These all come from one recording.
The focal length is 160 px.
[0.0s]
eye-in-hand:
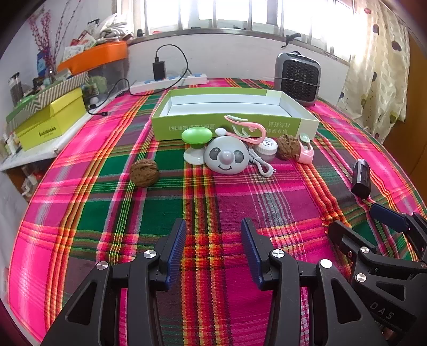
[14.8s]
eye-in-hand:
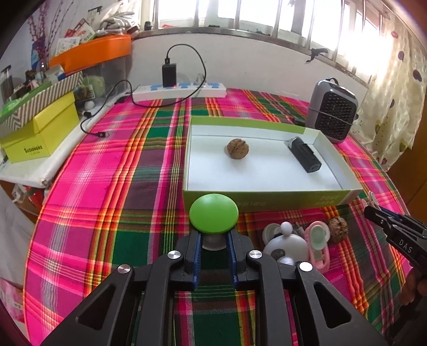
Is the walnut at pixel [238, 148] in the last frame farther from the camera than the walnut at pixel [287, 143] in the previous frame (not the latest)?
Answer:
yes
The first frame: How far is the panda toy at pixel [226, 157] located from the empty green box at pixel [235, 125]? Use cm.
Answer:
4.3 centimeters
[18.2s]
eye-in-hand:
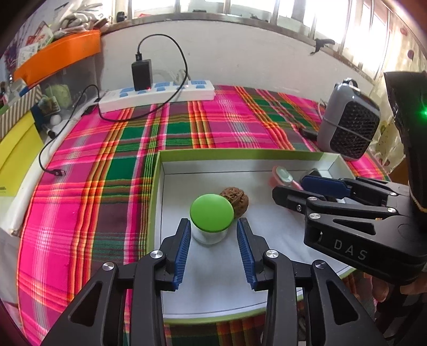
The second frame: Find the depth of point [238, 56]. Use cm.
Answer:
43.9 centimeters
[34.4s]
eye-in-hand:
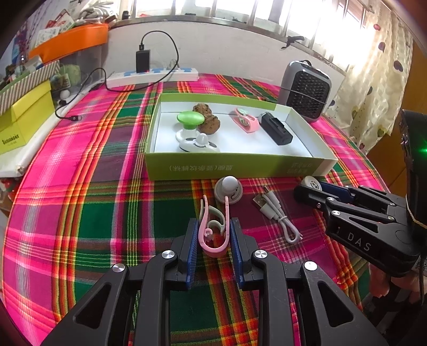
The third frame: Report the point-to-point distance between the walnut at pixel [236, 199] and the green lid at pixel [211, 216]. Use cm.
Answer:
2.9 centimeters
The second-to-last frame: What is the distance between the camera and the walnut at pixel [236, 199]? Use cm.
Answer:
13.7 centimeters
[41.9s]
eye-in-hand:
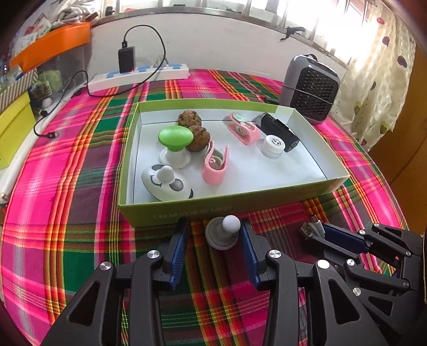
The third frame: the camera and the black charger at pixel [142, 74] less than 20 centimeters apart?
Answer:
no
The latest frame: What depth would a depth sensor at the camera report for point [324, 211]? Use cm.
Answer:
15.7 centimeters
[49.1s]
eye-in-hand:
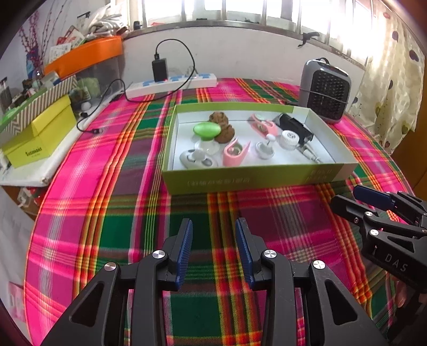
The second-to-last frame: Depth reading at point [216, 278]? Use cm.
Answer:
10.6 centimeters
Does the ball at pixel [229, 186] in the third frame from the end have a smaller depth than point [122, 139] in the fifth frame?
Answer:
yes
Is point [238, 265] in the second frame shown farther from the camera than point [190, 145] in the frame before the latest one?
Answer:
no
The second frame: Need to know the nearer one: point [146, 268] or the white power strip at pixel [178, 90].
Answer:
point [146, 268]
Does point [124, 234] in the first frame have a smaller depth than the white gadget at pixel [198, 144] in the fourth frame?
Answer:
yes
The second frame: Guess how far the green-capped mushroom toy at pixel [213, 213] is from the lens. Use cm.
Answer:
10.7 centimeters
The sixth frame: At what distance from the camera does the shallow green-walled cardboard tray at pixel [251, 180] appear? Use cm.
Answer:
15.4 centimeters
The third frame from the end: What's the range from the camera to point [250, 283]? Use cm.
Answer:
6.4 centimeters
